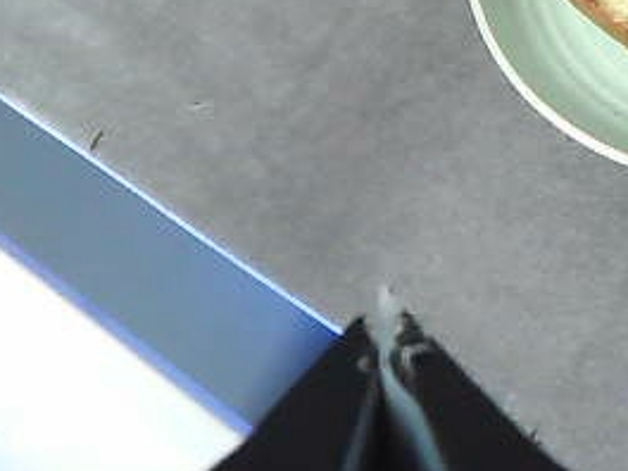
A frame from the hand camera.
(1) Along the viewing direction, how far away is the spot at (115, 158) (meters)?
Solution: It's 0.442 meters away.
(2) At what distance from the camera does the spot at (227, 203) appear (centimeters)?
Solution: That's 41.4 centimeters.
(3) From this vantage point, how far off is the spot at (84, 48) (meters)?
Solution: 0.462 meters from the camera.
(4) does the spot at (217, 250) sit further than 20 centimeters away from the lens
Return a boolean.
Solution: true
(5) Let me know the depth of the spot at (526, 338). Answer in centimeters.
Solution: 35.3 centimeters.
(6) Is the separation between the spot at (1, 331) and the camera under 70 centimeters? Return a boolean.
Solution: true
